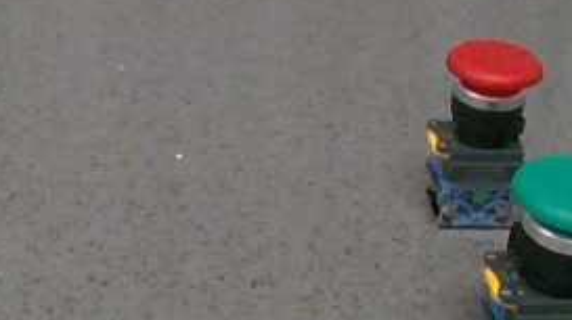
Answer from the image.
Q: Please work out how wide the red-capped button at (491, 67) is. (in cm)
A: 3.6 cm
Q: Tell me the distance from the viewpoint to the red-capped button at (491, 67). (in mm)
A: 337 mm
